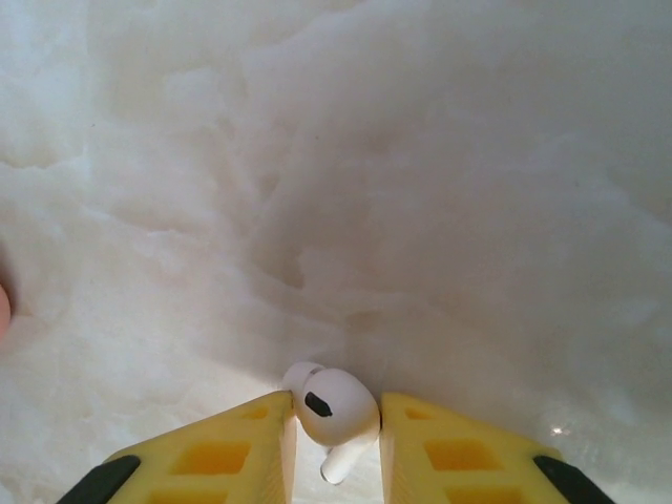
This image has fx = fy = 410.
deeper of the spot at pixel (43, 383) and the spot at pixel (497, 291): spot at pixel (43, 383)
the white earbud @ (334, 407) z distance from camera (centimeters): 8
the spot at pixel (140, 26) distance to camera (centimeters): 8
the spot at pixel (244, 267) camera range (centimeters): 9
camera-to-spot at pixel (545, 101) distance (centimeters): 7
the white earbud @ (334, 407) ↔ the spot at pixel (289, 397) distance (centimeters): 1
